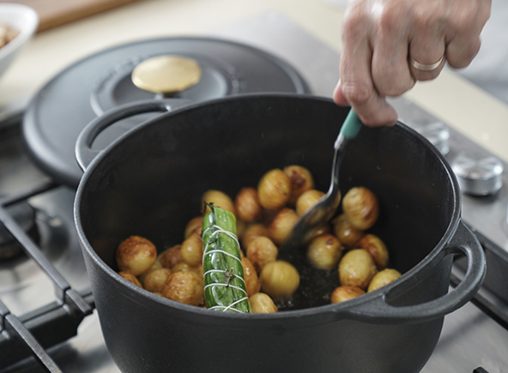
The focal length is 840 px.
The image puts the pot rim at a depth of 44 cm.
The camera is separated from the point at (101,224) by 57 cm.
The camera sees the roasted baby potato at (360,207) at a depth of 62 cm.
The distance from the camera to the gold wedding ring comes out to 54 cm.
